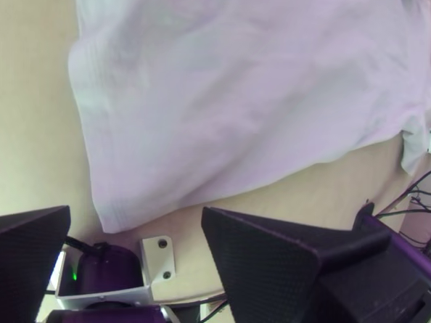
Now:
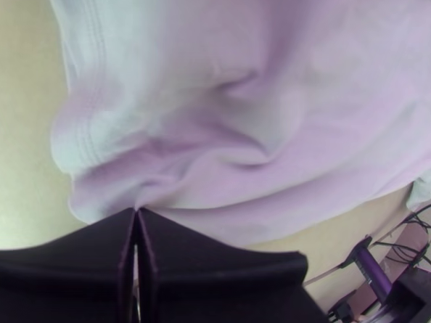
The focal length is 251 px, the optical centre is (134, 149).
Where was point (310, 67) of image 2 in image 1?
[254, 15]
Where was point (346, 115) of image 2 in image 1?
[300, 55]
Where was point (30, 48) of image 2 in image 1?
[54, 9]
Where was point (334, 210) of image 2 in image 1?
[320, 155]
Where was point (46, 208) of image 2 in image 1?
[55, 139]
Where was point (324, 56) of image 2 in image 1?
[264, 7]
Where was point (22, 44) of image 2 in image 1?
[49, 7]
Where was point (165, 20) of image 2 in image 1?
out of view
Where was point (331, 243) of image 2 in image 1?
[330, 202]
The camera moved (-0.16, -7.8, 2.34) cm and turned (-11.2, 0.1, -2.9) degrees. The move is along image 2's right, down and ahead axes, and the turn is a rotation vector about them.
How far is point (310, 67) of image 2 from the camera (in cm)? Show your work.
Match in image 1: (254, 15)
Lens distortion: too large to triangulate
Depth by eye ≈ 10.7 cm
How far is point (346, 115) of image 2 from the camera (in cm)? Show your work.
Match in image 1: (300, 55)
Lens distortion: too large to triangulate
Depth by eye ≈ 12.3 cm
